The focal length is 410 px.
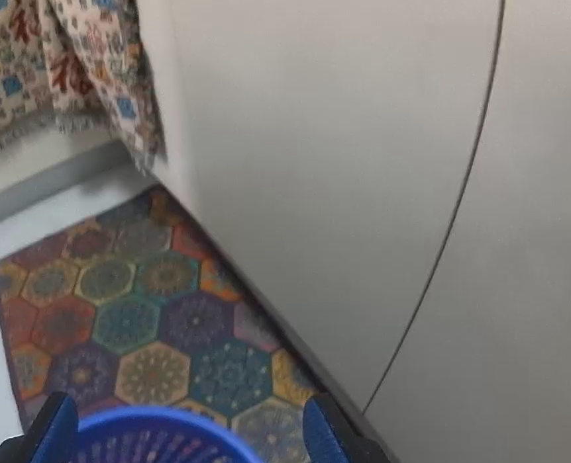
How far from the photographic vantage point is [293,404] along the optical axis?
0.600m

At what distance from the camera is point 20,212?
2.999 feet

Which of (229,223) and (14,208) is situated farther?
(14,208)

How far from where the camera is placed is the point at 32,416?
528 millimetres

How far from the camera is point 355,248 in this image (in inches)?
15.17

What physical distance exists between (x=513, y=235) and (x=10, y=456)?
0.891 ft

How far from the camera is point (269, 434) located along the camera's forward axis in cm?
55.9

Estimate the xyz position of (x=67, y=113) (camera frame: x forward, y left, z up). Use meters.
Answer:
(0.767, 0.451, 0.274)

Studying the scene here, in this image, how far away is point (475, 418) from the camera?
1.020 feet

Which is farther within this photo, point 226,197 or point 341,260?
point 226,197

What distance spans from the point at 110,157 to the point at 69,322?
0.506m

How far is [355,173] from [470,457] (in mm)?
290

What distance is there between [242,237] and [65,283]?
426 mm

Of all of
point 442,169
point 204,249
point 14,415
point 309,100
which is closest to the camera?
point 442,169

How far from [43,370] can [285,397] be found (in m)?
0.431

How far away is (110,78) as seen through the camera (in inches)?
24.71

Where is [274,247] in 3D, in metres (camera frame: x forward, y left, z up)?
(0.530, 0.014, -0.021)

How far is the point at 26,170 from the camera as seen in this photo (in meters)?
0.860

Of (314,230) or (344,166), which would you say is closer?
(344,166)

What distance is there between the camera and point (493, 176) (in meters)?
0.231

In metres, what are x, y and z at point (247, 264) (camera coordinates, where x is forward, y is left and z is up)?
(0.632, 0.059, -0.051)

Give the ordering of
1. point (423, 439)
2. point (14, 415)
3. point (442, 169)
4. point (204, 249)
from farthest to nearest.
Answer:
point (204, 249) > point (14, 415) > point (423, 439) > point (442, 169)

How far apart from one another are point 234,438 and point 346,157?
259 millimetres
